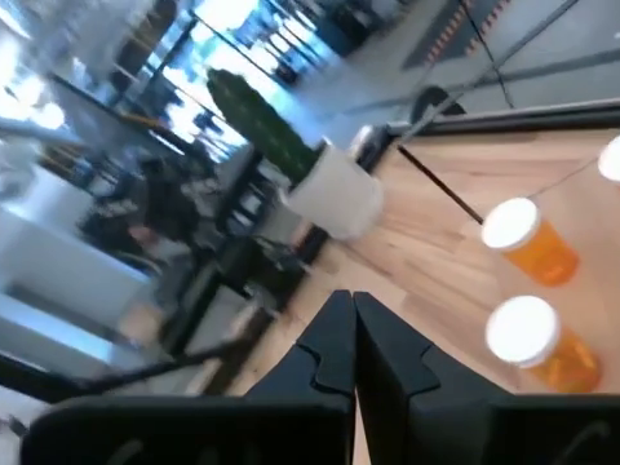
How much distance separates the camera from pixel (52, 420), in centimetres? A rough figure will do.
Approximately 3 cm.
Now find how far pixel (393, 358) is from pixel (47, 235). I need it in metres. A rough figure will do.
It's about 4.95 m.
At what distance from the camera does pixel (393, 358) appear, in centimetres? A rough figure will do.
Approximately 7 cm.
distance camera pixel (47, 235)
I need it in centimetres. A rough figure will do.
Depth: 424 cm.
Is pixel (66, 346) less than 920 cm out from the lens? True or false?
true
